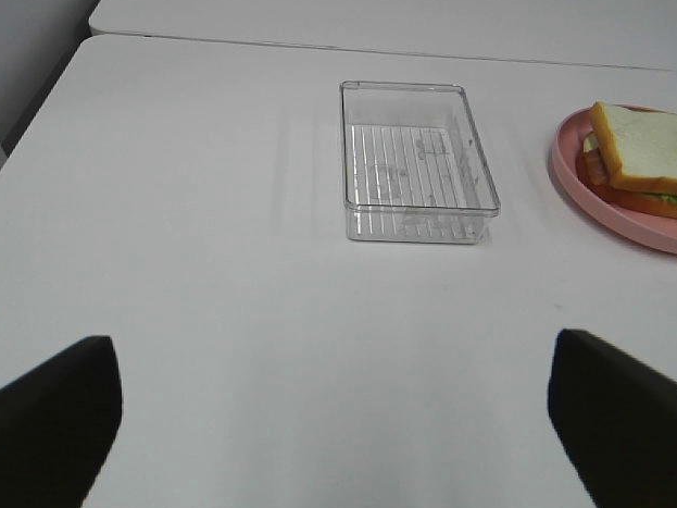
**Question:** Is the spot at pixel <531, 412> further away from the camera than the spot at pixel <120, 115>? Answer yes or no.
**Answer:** no

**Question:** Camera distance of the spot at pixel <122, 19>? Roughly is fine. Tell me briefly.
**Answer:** Seen from the camera, the spot at pixel <122, 19> lies at a depth of 69 centimeters.

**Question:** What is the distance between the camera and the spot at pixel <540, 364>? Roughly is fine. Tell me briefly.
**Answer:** The depth of the spot at pixel <540, 364> is 41 centimeters.

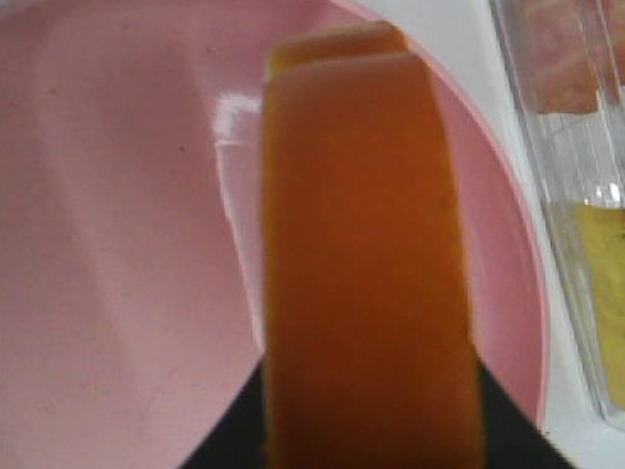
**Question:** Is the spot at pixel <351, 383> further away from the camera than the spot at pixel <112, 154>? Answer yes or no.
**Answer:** no

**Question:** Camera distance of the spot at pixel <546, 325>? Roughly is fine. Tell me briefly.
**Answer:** Seen from the camera, the spot at pixel <546, 325> lies at a depth of 26 centimeters.

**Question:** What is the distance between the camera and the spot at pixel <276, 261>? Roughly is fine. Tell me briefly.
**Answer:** The depth of the spot at pixel <276, 261> is 8 centimeters.

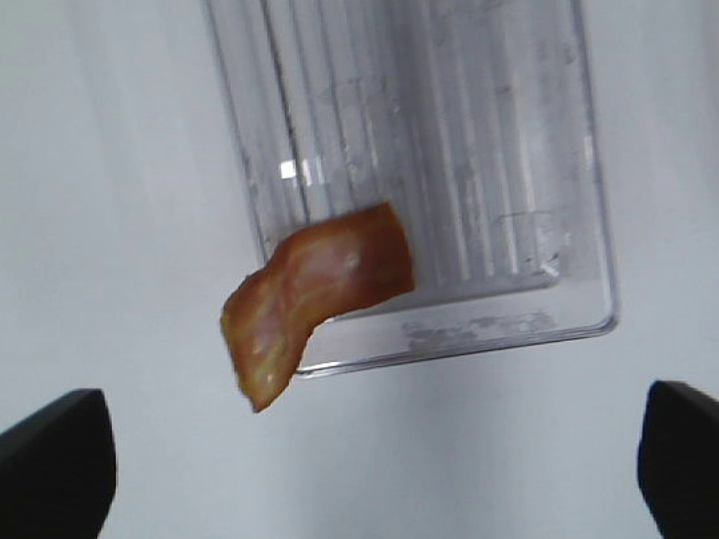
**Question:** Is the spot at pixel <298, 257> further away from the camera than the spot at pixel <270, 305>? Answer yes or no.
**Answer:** yes

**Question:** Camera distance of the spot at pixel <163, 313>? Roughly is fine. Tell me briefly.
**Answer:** Seen from the camera, the spot at pixel <163, 313> lies at a depth of 30 centimeters.

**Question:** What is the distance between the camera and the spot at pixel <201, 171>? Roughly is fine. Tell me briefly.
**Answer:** The depth of the spot at pixel <201, 171> is 29 centimeters.

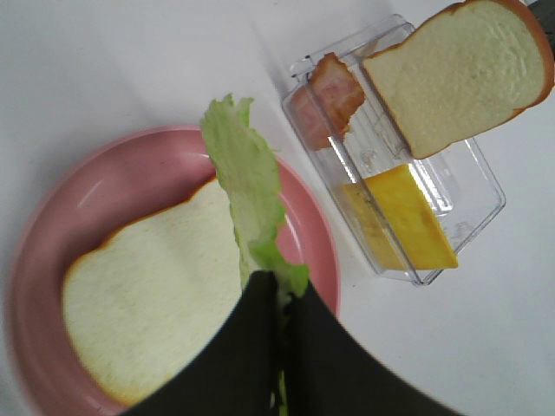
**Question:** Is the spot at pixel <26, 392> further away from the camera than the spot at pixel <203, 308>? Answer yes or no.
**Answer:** no

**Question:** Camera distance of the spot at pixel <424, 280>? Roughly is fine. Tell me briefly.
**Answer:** Seen from the camera, the spot at pixel <424, 280> lies at a depth of 32 centimeters.

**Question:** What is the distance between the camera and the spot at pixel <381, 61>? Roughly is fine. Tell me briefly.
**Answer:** The depth of the spot at pixel <381, 61> is 38 centimeters.

